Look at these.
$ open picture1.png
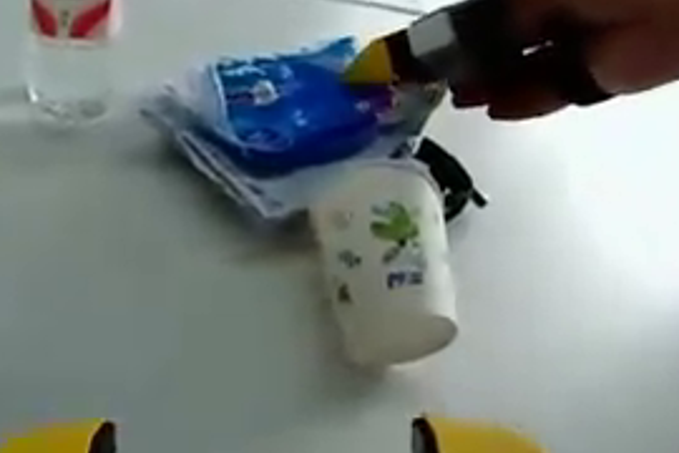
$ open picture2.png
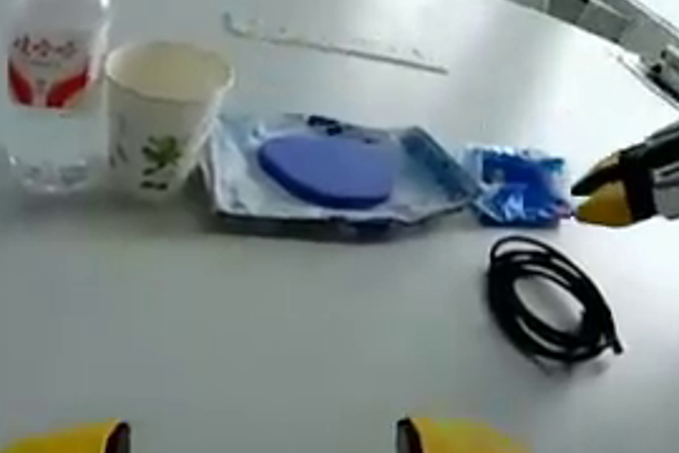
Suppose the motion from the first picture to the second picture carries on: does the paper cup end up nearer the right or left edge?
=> Left.
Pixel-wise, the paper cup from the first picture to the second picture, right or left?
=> Left.
